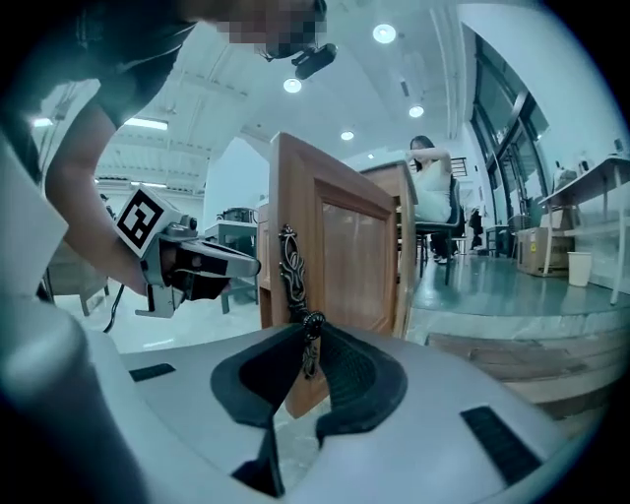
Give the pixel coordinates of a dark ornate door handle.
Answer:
(292, 266)

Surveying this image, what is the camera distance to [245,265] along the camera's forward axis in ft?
0.63

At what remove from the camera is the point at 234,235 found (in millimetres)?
1163

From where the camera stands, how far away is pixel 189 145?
2194 millimetres

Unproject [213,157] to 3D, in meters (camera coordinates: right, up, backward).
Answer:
(-2.292, 2.058, -2.716)

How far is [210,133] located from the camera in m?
2.07

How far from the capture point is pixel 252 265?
199mm

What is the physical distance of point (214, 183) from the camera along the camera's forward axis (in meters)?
2.79

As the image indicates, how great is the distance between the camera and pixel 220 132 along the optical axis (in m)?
2.07

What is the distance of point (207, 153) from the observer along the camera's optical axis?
8.533 ft
